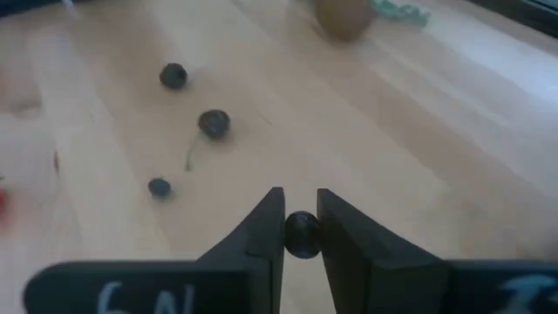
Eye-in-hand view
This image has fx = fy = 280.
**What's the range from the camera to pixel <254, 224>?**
Depth: 7.2 cm.

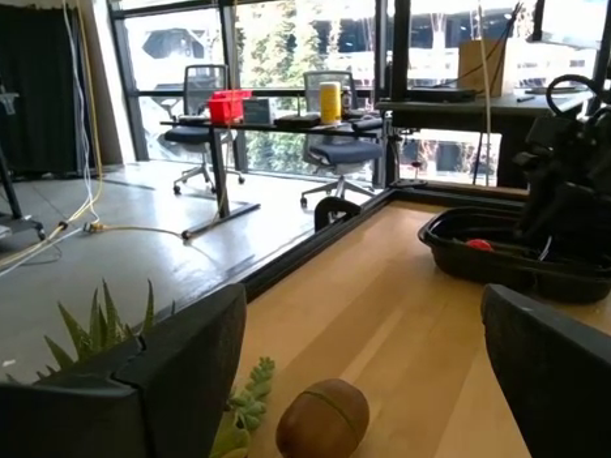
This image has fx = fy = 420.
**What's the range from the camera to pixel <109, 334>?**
Depth: 24.1 cm.

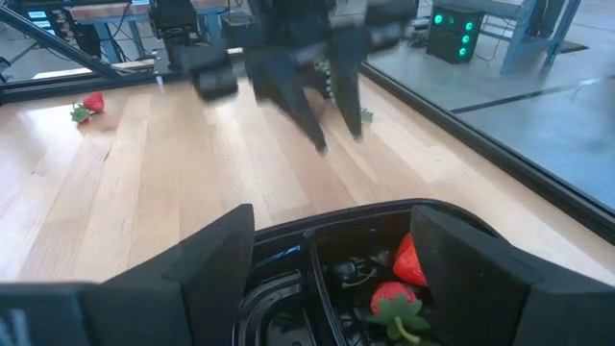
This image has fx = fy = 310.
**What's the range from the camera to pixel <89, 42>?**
Depth: 163.8 cm.

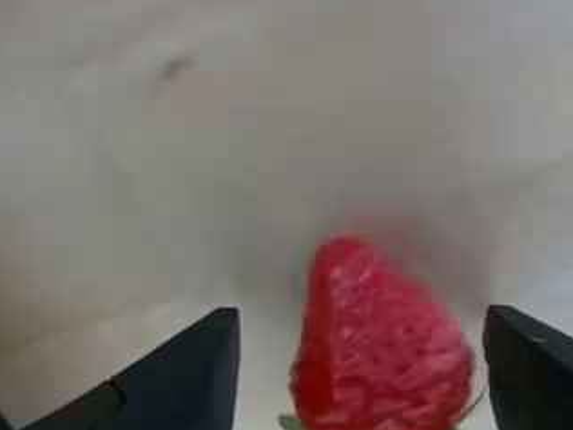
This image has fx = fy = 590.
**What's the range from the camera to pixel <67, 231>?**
Depth: 10.5 cm.

